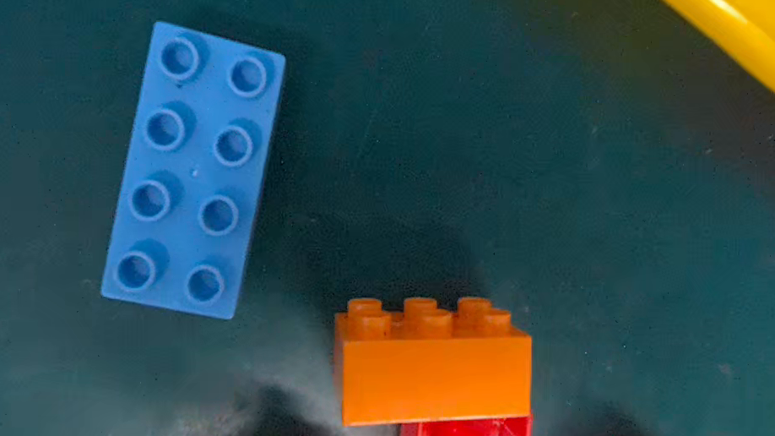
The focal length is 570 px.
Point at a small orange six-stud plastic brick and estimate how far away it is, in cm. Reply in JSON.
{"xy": [430, 363], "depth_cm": 14.3}
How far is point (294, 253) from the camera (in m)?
0.165
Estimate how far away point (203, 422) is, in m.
0.161
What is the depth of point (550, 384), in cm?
18.0
